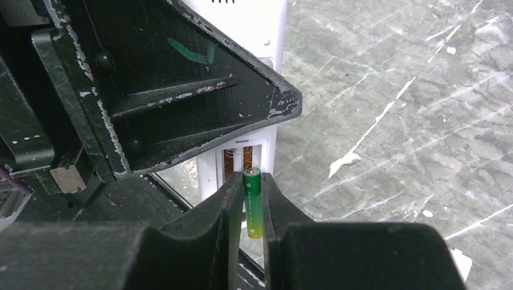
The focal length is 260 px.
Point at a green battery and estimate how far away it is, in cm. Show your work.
Pixel: (251, 175)
Edge pixels: (251, 168), (254, 238)
Apparent size = sqrt((254 - 251)**2 + (238 - 168)**2) = 70 px
Actual size ~ 3.5 cm
Depth = focal length * actual size / apparent size = 260 * 3.5 / 70 = 13.0 cm
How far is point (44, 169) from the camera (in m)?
0.07
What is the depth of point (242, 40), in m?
0.11
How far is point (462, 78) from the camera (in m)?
0.22
